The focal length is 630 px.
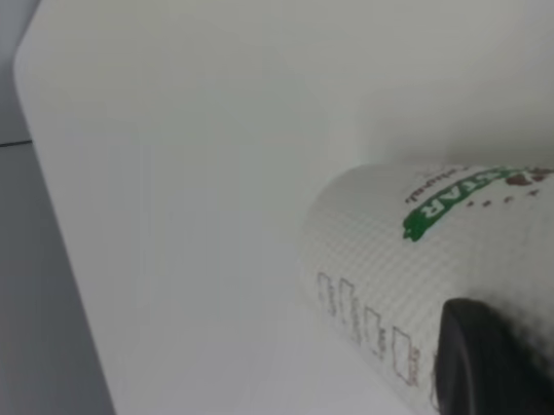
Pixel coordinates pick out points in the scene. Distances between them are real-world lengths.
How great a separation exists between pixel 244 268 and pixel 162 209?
82 mm

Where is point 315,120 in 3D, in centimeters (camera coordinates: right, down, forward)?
(1.6, -3.7, 26.8)

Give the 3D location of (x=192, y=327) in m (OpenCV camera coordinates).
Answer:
(-0.052, 0.075, 0.393)

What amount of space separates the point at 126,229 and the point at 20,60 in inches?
7.79

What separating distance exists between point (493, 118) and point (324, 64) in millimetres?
78

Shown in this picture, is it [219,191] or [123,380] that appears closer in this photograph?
[219,191]

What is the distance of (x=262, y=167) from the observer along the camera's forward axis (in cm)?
30.3

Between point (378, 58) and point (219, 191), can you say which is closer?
point (378, 58)

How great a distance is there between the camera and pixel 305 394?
31.7 cm

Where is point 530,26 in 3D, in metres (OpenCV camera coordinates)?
(0.075, -0.054, 0.189)

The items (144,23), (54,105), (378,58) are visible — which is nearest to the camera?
(378,58)

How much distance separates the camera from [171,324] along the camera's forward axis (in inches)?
16.30

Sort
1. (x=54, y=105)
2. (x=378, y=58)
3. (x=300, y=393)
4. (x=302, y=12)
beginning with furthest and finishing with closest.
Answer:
(x=54, y=105) → (x=300, y=393) → (x=302, y=12) → (x=378, y=58)

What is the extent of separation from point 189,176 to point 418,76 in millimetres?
168

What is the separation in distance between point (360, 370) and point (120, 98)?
0.228 meters

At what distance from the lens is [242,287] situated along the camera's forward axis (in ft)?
1.113

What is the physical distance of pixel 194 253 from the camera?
14.58 inches

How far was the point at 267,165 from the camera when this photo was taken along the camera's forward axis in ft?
0.984

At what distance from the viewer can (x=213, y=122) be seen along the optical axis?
1.071ft

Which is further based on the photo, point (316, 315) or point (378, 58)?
point (316, 315)

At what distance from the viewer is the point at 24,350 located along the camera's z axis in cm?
63.6

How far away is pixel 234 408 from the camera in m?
0.373

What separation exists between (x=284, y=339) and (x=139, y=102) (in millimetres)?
168
